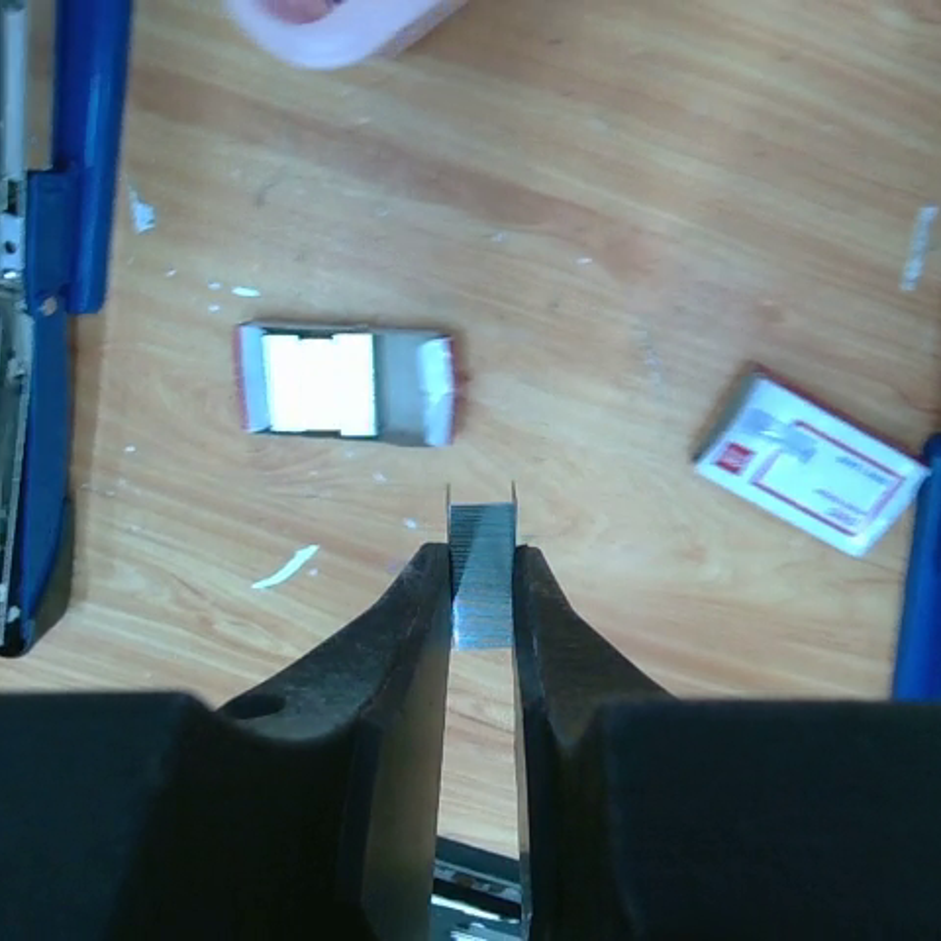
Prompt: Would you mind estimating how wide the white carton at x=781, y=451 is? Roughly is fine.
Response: roughly 39 mm

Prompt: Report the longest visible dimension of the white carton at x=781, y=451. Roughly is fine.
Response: roughly 69 mm

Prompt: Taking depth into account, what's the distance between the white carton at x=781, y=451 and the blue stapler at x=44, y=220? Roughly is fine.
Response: roughly 246 mm

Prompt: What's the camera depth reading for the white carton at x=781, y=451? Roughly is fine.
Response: roughly 253 mm

